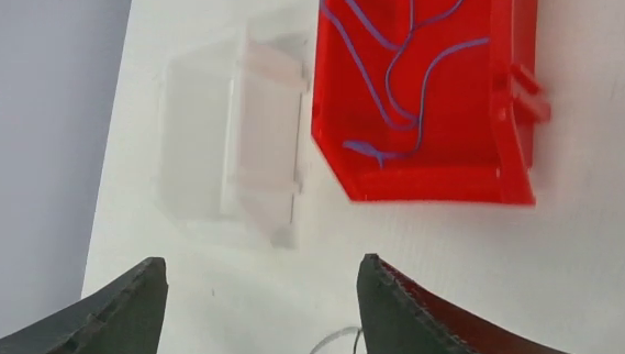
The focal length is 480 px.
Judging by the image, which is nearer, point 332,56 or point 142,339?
point 142,339

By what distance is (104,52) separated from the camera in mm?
693

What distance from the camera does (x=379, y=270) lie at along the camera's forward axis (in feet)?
0.41

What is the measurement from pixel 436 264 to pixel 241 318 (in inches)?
7.73

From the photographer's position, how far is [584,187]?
0.925 ft

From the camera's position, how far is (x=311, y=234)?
0.40 metres

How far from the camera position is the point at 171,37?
0.57m

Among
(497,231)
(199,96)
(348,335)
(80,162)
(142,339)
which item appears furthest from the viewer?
(80,162)

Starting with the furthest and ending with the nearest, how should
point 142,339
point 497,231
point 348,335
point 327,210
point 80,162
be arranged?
point 80,162 > point 327,210 > point 348,335 > point 497,231 > point 142,339

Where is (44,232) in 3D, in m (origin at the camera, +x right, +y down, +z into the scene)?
(-0.400, 0.081, 0.660)

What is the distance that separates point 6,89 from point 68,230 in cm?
21.9

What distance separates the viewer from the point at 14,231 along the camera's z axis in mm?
628

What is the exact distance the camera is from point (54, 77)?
2.116 feet

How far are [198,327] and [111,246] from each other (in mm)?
206

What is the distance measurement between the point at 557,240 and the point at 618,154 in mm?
56

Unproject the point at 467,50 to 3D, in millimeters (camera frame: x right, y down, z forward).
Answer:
(100, -84, 332)

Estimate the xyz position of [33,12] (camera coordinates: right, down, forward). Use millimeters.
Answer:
(-379, -223, 614)

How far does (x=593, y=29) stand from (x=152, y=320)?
28.9 centimetres

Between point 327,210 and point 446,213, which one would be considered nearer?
point 446,213

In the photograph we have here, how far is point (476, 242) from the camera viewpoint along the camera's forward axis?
1.030 ft

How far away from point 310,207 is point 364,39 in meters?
0.14

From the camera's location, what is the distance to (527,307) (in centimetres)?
29.0

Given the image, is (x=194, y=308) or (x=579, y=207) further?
(x=194, y=308)
